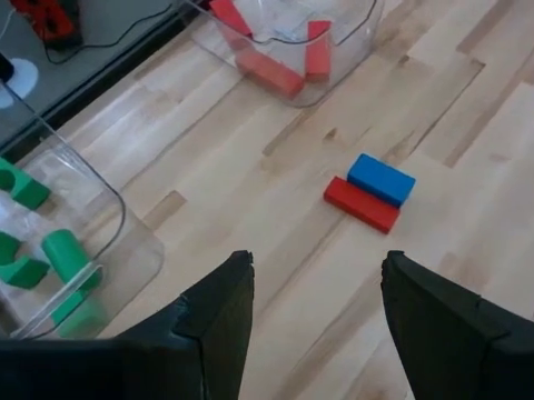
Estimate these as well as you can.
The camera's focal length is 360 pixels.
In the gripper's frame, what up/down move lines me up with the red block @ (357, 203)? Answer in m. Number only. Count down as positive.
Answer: 0.067
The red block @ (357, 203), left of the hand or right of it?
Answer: right
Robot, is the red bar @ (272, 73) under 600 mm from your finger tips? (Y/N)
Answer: Y
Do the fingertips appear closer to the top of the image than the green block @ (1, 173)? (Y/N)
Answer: N
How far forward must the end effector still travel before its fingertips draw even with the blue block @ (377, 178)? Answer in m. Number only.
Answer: 0.243
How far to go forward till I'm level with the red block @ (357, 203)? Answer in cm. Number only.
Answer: 23.9
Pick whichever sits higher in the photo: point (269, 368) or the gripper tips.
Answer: the gripper tips
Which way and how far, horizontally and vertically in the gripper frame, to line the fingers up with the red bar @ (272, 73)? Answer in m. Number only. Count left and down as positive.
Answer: (0.028, -0.054)
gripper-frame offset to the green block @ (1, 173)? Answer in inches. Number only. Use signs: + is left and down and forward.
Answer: (12.9, 1.9, 11.3)
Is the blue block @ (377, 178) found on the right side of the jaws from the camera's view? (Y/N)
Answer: Y
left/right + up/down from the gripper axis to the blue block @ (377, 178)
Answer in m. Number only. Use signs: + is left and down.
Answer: (-0.079, 0.042)
